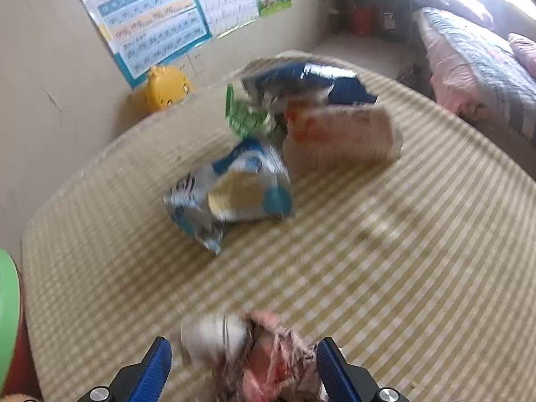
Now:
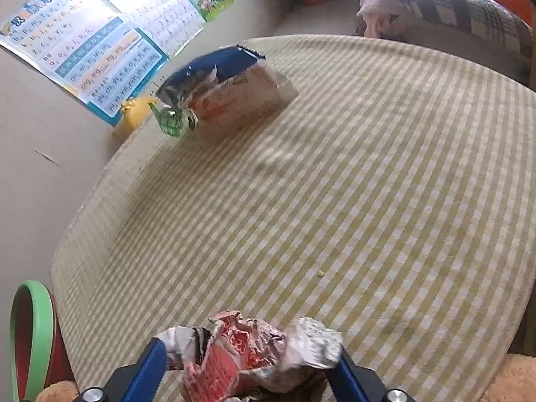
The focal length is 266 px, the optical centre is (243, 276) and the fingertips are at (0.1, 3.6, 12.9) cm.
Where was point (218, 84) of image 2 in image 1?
[328, 107]
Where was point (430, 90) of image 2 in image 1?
[514, 213]
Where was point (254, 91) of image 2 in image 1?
[370, 138]
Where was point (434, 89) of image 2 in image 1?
[517, 214]
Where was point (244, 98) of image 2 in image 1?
[357, 139]
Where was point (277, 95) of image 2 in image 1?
[387, 151]
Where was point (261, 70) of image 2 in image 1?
[387, 119]
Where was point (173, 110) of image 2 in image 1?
[255, 107]
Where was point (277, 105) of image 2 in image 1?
[380, 160]
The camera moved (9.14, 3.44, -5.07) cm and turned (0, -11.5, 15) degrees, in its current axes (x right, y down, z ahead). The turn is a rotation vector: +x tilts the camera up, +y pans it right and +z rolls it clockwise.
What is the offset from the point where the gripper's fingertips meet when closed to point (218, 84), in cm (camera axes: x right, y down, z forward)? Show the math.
In image 1: (328, 107)
Lens distortion: too large to triangulate
Depth by eye: about 21.7 cm
Right of the camera: about -2.5 cm
Down from the camera: about -19.5 cm
From the fingertips = (right, down, depth) - fingertips = (-2.5, -19.5, 21.7) - (0.1, 3.6, 12.9) = (-2.6, -23.1, 8.8) cm
Is that point where the fingertips would close? no
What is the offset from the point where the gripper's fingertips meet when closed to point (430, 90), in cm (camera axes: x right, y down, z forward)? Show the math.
In image 1: (514, 213)
Lens distortion: too large to triangulate
Depth by eye: about 14.2 cm
Right of the camera: about 16.2 cm
Down from the camera: about -16.1 cm
From the fingertips = (right, down, depth) - fingertips = (16.2, -16.1, 14.2) - (0.1, 3.6, 12.9) = (16.1, -19.7, 1.3) cm
Is that point where the fingertips would close? no
